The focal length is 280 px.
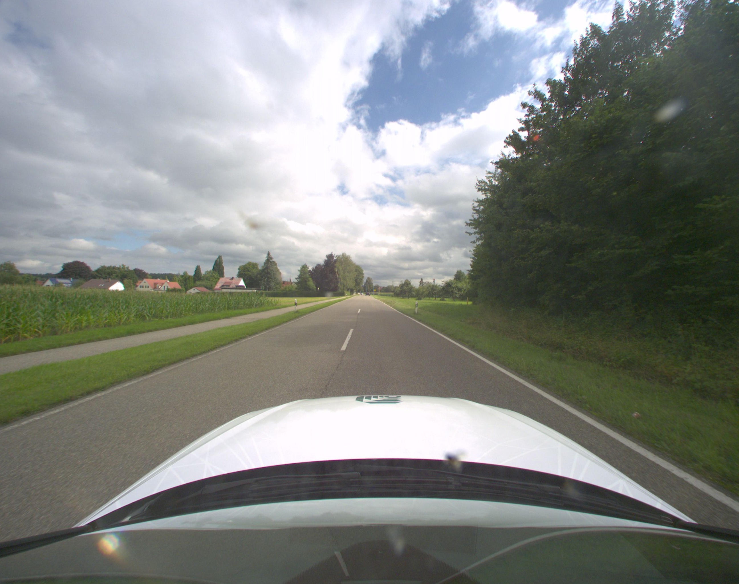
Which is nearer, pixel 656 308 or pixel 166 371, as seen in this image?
pixel 166 371

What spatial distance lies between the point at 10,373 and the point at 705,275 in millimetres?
14552

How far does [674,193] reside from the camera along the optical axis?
653 centimetres

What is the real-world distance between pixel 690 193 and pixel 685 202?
552 millimetres

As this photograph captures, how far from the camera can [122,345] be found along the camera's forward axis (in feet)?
30.6

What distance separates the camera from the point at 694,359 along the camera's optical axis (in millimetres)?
5159

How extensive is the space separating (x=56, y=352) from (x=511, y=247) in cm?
1703

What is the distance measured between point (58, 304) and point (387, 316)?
1507cm

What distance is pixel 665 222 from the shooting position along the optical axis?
645cm

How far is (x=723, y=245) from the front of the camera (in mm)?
5279

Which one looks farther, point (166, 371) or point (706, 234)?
point (706, 234)

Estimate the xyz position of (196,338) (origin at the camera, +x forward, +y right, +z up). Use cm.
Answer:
(1022, -659, -174)

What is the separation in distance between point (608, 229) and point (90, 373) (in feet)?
42.2

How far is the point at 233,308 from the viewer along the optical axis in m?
23.4

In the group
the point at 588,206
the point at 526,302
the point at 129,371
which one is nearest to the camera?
the point at 129,371

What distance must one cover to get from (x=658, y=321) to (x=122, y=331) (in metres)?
18.1

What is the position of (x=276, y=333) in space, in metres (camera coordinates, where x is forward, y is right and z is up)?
(10.35, -3.69, -1.59)

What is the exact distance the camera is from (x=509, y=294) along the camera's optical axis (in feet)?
48.0

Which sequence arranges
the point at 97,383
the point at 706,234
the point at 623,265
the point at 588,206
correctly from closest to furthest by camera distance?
1. the point at 97,383
2. the point at 706,234
3. the point at 623,265
4. the point at 588,206

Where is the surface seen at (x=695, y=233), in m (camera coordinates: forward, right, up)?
(5.80, 6.74, 1.17)

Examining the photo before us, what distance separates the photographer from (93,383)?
15.3 feet

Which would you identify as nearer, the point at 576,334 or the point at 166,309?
the point at 576,334

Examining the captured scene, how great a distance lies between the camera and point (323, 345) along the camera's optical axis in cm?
797
